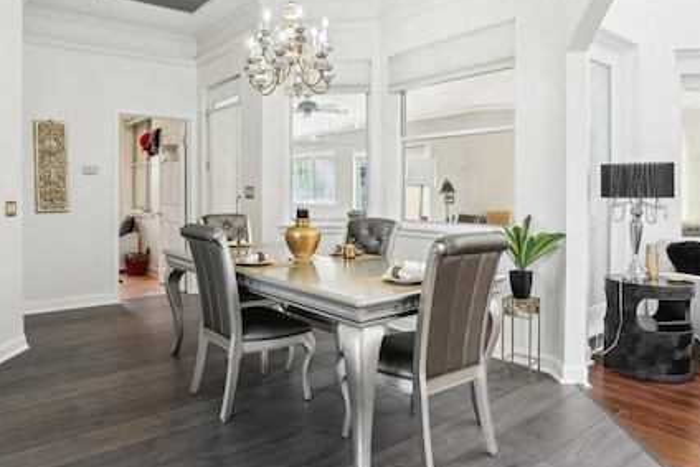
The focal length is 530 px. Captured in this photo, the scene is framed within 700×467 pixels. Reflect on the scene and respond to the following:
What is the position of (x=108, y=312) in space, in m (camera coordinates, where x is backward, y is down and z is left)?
(-5.12, 0.79, 2.42)

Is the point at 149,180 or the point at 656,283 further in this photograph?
the point at 149,180

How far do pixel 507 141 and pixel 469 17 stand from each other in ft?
3.29

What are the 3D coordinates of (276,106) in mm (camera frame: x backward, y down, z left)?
(-4954, -1227, 715)

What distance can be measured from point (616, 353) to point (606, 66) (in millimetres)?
2277

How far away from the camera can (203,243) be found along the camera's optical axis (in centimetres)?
279

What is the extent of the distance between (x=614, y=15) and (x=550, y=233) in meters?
1.88

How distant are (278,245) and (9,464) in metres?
2.32

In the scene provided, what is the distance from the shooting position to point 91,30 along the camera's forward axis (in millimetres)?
5213

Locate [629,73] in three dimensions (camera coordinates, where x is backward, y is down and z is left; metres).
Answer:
(-4.49, -1.33, -2.29)

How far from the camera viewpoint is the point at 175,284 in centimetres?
383

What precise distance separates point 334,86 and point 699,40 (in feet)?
10.00

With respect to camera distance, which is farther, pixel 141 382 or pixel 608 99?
pixel 608 99

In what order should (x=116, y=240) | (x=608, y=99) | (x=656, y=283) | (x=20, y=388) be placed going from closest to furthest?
1. (x=20, y=388)
2. (x=656, y=283)
3. (x=608, y=99)
4. (x=116, y=240)

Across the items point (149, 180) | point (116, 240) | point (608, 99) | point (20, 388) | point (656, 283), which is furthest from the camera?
point (149, 180)

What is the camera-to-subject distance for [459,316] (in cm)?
234

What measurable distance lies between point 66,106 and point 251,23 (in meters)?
2.10

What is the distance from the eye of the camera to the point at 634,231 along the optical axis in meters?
3.92

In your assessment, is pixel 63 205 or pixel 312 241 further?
pixel 63 205

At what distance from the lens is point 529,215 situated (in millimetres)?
3698

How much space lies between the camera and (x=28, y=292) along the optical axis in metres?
5.00

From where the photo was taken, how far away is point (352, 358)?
7.32 ft

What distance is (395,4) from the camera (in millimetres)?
4594
